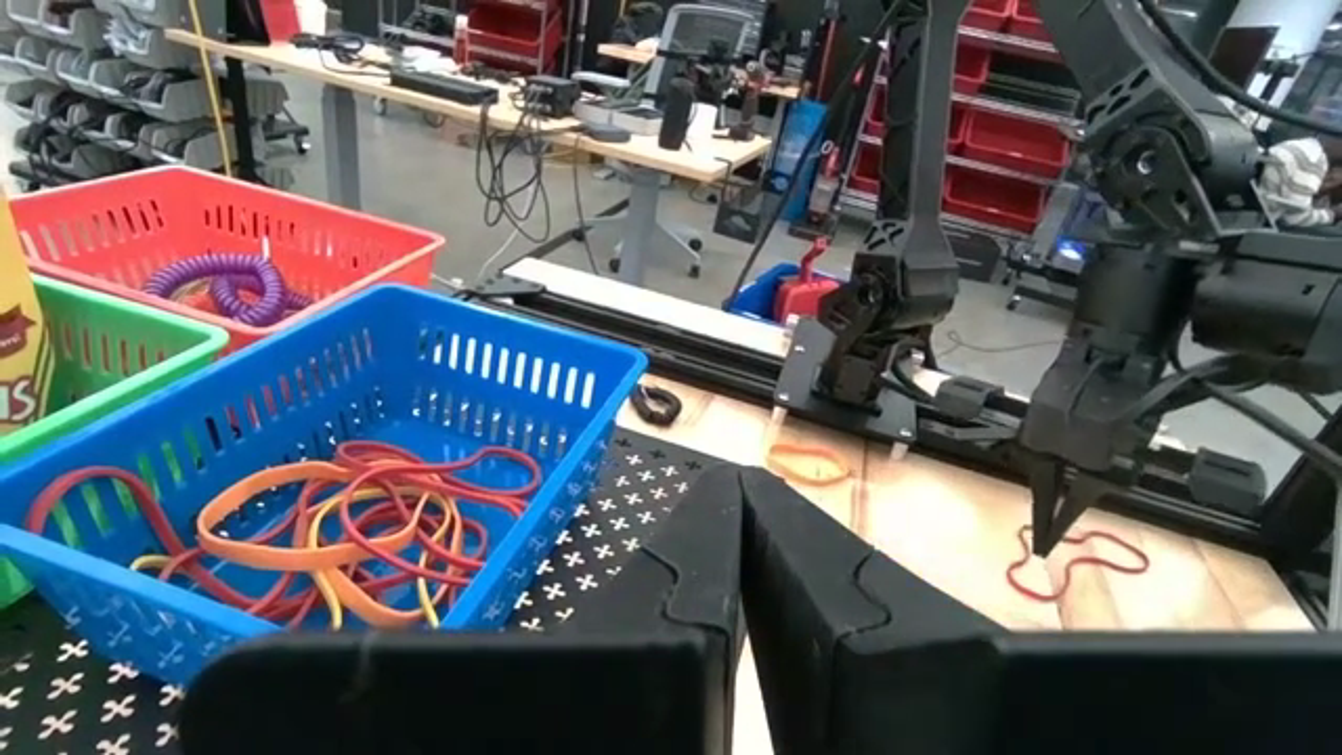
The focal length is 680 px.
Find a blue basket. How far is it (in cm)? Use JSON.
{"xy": [435, 376], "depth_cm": 27.0}
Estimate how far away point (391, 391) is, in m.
0.272
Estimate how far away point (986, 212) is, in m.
3.863
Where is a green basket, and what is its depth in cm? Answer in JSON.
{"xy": [128, 347], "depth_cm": 22.1}
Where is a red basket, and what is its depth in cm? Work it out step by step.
Position in the image: (1022, 145)
Edges: (968, 134), (1067, 154)
Apparent size = √((1067 - 968)² + (154 - 134)²) = 101 px
Real size ≈ 52.5 cm
Distance from the camera = focal length × real size / apparent size = 680 × 52.5 / 101 = 353.5 cm
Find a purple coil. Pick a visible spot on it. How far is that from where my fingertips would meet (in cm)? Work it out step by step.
Where the fingertips would meet: at (739, 502), depth ≈ 11.0 cm
Purple coil: at (212, 265), depth ≈ 29.0 cm
Ahead = object depth - fingertip depth = 29.0 - 11.0 = 18.0 cm
Right of the fingertips ≈ -21.0 cm
Down from the fingertips ≈ -7.0 cm
Total distance = √(ahead² + right² + down²) = √(18.0² + (-21.0)² + (-7.0)²) = 28.5 cm
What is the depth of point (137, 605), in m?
0.140
